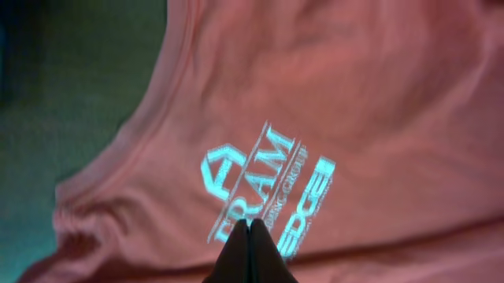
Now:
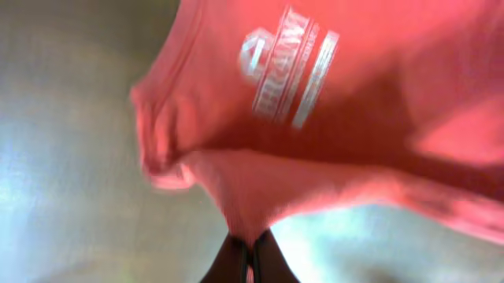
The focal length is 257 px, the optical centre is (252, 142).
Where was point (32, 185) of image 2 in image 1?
out of view
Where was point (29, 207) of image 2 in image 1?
out of view
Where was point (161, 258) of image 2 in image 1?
out of view
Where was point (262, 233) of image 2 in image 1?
on the gripper
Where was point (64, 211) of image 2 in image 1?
out of view
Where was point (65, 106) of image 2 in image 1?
out of view
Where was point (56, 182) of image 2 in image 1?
out of view
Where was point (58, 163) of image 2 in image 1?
out of view
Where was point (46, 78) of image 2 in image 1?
out of view
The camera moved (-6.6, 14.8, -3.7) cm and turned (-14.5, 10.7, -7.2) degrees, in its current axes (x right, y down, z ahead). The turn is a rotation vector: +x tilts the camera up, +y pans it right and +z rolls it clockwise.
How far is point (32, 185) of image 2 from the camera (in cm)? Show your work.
In image 1: out of view, so can't triangulate
Depth ~ 24.5 cm
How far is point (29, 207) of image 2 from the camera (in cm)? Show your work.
In image 1: out of view, so can't triangulate
Depth ~ 25.0 cm
